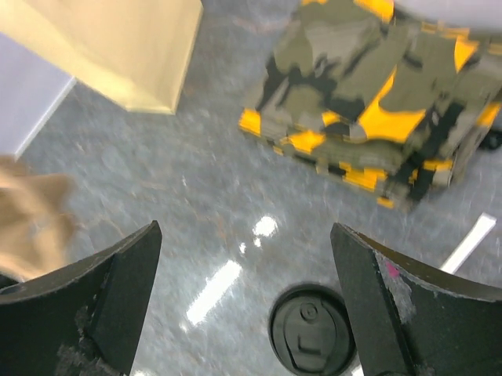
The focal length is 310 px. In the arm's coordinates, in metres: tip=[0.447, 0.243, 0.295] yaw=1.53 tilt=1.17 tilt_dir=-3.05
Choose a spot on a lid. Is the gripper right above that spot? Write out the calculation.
Lid: pixel (312, 342)
Spot straight below the gripper: (312, 259)
Gap right in the picture ≈ 0.006 m
Gap up in the picture ≈ -0.082 m
Picture right, in the arm's axes = (cos(yaw), sin(yaw)) = (cos(1.53), sin(1.53)) = (0.041, 0.999)
Picture up, in the arm's axes = (-sin(yaw), cos(yaw)) = (-0.999, 0.041)
Move = gap right · picture right + gap up · picture up = 0.006 · (0.041, 0.999) + (-0.082) · (-0.999, 0.041) = (0.082, 0.003) m
New position = tip + move = (0.447, 0.243) + (0.082, 0.003) = (0.529, 0.246) m
Length of the move = √(0.082² + 0.003²) = 0.082 m
Lined up (within 0.02 m)? 0.082 ≥ 0.02, so no
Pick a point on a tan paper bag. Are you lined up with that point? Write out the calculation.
Tan paper bag: pixel (128, 48)
Spot straight below the gripper: (312, 259)
Gap right in the picture ≈ -0.212 m
Gap up in the picture ≈ 0.277 m
Picture right, in the arm's axes = (cos(yaw), sin(yaw)) = (cos(1.53), sin(1.53)) = (0.041, 0.999)
Picture up, in the arm's axes = (-sin(yaw), cos(yaw)) = (-0.999, 0.041)
Move = gap right · picture right + gap up · picture up = -0.212 · (0.041, 0.999) + 0.277 · (-0.999, 0.041) = (-0.285, -0.200) m
New position = tip + move = (0.447, 0.243) + (-0.285, -0.200) = (0.162, 0.043) m
Length of the move = √((-0.285)² + (-0.200)²) = 0.348 m
Lined up (within 0.02 m)? 0.348 ≥ 0.02, so no
